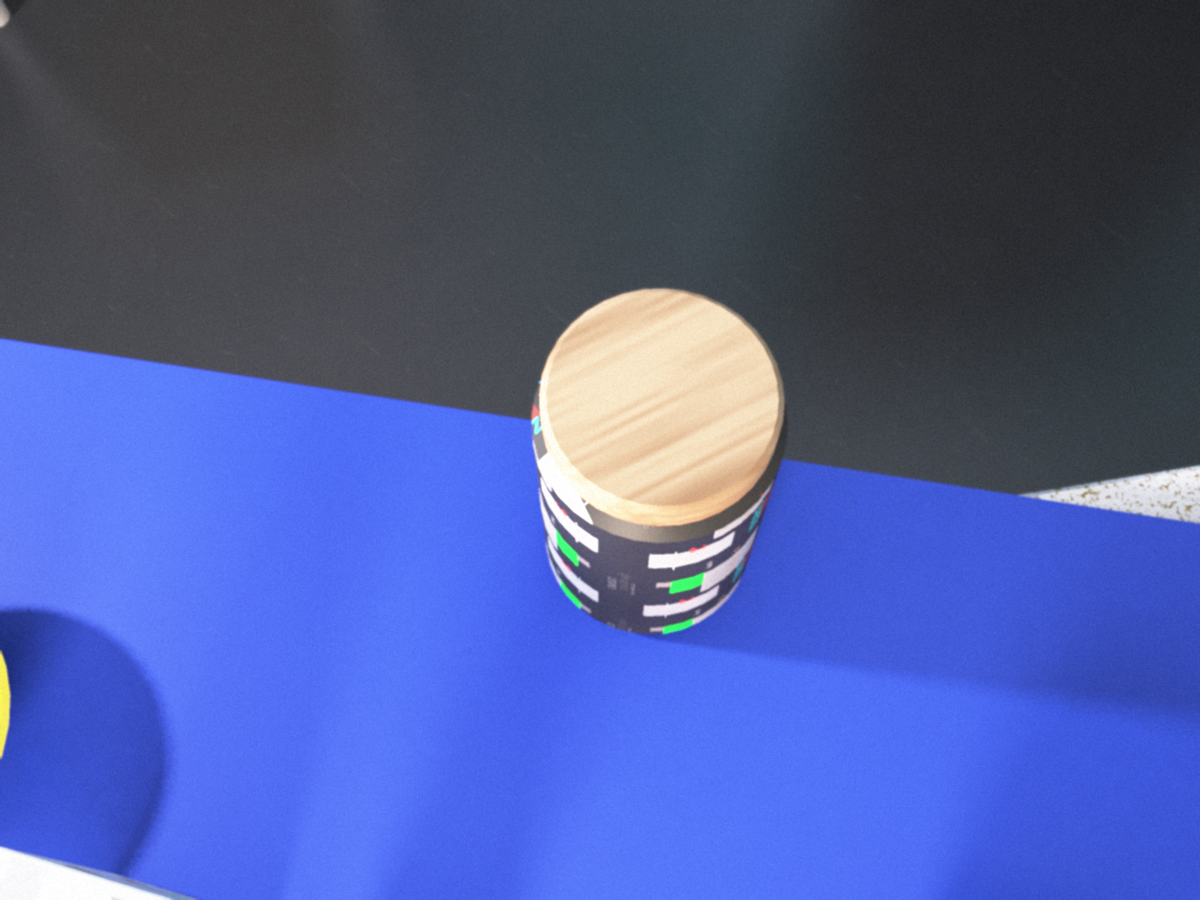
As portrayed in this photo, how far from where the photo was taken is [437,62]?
153.0 centimetres

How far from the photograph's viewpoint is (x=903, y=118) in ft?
4.936

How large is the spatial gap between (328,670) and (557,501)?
0.502ft

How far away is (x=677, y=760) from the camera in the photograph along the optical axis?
0.543 m

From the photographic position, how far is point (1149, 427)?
1.382 meters

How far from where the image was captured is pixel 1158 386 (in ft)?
4.583

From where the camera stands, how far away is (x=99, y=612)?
22.18 inches

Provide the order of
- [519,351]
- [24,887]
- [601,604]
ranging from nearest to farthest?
[24,887], [601,604], [519,351]

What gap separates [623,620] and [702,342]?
0.139 meters

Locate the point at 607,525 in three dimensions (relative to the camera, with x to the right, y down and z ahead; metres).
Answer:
(0.002, 0.023, 0.441)

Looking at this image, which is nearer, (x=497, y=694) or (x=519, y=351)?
(x=497, y=694)

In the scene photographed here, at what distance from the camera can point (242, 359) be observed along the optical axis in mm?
1408

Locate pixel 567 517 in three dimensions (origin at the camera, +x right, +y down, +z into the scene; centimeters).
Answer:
(-1.0, 2.2, 45.8)

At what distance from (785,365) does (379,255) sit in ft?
1.385

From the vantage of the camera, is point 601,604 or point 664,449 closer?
point 664,449

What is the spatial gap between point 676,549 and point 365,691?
16.6cm

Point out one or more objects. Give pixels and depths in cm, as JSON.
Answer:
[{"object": "jar", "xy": [656, 456], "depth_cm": 42.9}]

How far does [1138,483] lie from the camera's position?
582 millimetres
